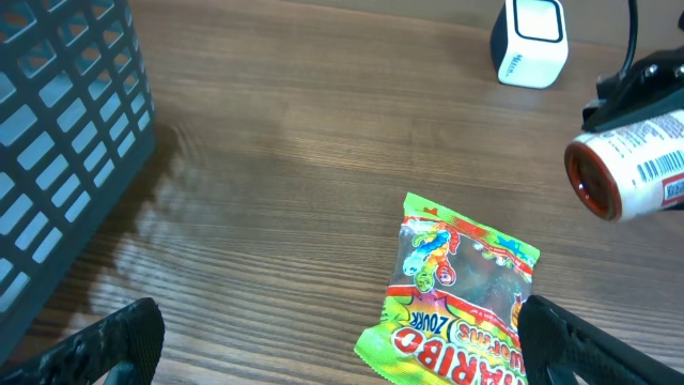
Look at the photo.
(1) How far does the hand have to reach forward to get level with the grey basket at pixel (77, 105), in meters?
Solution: 0.181 meters.
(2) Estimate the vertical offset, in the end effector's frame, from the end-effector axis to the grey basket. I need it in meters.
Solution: 0.020 meters up.
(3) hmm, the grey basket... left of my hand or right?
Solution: Left.
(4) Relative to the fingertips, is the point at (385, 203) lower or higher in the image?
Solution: Higher.
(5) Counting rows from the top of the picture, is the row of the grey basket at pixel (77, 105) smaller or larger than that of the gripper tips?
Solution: Smaller.
